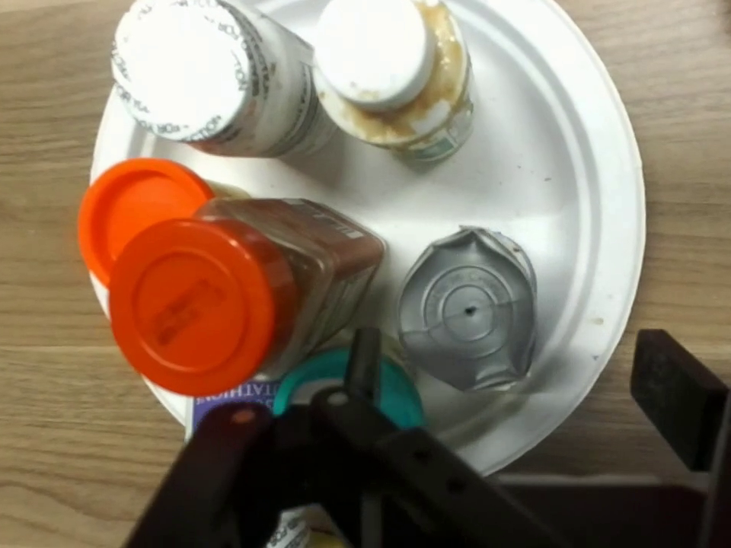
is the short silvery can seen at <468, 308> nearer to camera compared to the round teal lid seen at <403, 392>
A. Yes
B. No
A
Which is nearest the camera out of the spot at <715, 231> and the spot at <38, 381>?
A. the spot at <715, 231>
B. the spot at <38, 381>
A
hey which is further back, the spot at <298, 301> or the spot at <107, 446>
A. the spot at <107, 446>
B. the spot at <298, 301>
A
